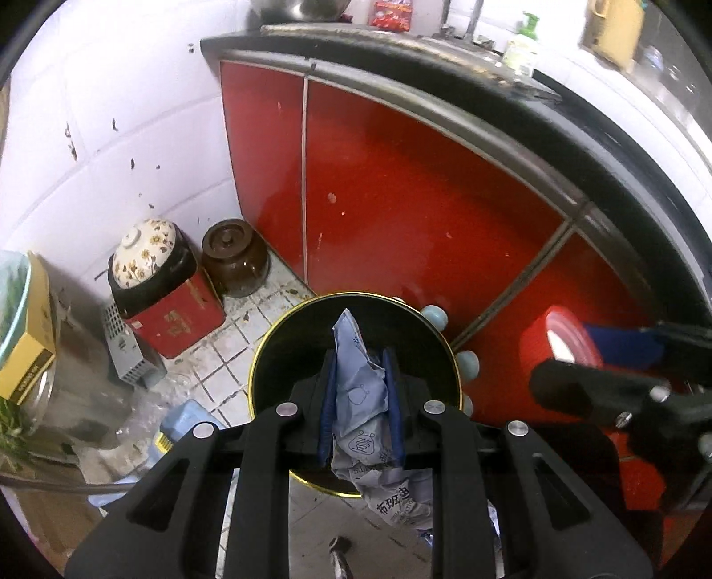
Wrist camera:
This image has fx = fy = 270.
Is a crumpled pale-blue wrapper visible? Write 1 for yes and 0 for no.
1
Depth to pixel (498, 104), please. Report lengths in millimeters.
approximately 148 millimetres
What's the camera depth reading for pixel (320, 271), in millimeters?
approximately 656 millimetres
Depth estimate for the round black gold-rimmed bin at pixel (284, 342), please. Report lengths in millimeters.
approximately 332 millimetres
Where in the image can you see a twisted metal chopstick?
I don't see the twisted metal chopstick anywhere in the frame.
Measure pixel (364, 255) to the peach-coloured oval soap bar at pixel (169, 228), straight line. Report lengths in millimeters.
No peach-coloured oval soap bar in view, so I can't say.
